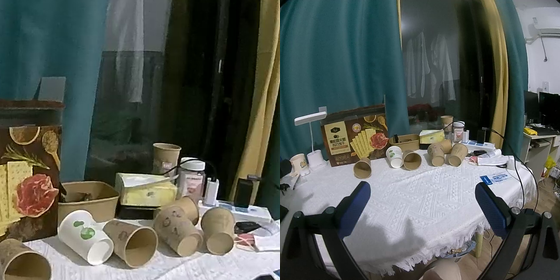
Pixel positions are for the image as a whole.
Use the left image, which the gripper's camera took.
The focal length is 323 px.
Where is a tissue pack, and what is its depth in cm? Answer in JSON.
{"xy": [148, 191], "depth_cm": 69.9}
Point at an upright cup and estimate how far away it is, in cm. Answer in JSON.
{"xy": [166, 156], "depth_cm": 81.8}
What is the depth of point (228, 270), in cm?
53.8
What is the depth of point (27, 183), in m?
0.550
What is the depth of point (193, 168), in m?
0.811
